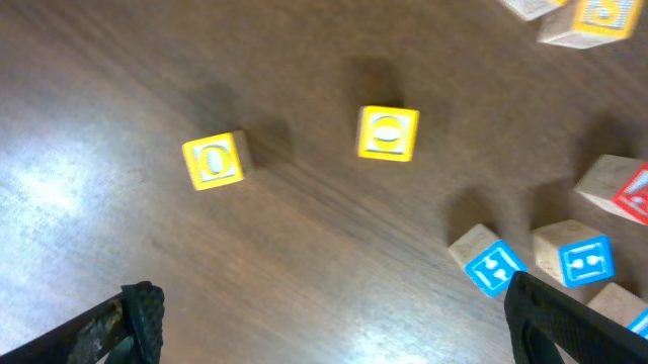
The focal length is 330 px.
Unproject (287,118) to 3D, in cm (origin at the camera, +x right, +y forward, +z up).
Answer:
(-2.5, 22.2, 4.3)

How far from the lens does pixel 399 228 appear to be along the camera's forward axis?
0.236 metres

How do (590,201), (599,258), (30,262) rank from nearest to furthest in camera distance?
(599,258) → (590,201) → (30,262)

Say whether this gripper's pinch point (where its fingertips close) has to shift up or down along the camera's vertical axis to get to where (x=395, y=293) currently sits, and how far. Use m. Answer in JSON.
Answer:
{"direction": "down", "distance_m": 0.050}

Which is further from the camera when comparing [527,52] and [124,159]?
[124,159]

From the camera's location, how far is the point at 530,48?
0.681 ft

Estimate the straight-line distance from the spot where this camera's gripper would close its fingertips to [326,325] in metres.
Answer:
0.177

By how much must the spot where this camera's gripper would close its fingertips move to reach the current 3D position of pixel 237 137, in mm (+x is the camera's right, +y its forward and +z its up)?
(-54, 112, 62)

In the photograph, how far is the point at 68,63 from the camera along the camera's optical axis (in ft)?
0.715

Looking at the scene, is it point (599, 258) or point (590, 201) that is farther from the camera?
point (590, 201)

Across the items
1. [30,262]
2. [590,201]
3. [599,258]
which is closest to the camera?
[599,258]

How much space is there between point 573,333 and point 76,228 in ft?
0.970

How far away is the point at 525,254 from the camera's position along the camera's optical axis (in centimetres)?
23.7

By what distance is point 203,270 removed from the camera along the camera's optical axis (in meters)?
0.248

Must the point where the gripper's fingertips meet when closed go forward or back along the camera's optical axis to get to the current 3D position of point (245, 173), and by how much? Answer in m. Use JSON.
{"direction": "forward", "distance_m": 0.111}

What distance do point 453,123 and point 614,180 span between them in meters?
0.102

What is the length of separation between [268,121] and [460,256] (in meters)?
0.157

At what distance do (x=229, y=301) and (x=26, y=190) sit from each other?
0.169 m

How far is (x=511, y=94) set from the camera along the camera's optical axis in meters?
0.214

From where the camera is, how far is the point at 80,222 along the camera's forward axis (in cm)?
24.3

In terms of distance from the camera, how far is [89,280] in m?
0.253

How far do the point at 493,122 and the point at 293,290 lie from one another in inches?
7.32

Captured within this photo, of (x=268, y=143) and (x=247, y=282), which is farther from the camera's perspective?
(x=247, y=282)

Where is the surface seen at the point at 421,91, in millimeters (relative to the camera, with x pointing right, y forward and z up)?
(64, 215, 60)

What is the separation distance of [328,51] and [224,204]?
12.8 centimetres

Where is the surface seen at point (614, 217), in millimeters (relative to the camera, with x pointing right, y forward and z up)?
(204, 230, -25)

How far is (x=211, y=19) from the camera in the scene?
0.210 meters
